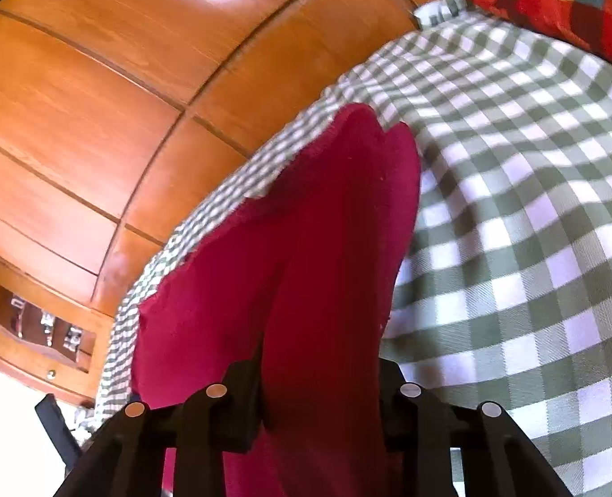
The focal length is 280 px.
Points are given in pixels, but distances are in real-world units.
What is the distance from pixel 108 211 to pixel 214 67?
0.447 m

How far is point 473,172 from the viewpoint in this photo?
4.55 inches

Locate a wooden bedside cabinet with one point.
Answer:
(31,330)

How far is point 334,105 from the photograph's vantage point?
0.901 ft

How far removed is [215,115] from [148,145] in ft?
0.502

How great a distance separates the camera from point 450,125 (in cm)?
13.9

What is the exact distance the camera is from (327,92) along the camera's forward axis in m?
0.315

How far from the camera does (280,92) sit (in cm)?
37.5

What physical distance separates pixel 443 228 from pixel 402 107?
118mm

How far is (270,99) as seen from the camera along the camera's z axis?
383 mm

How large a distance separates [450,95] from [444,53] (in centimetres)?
8.4

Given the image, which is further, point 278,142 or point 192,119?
point 192,119

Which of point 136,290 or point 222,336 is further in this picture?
point 136,290

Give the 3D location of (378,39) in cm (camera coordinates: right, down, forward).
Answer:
(9.8, -29.9, 30.0)

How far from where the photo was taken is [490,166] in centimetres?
10.9

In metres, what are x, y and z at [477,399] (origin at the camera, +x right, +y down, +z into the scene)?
(0.059, 0.050, 0.071)

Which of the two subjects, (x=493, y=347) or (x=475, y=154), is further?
(x=475, y=154)

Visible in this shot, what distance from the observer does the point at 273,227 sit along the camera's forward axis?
0.668 feet
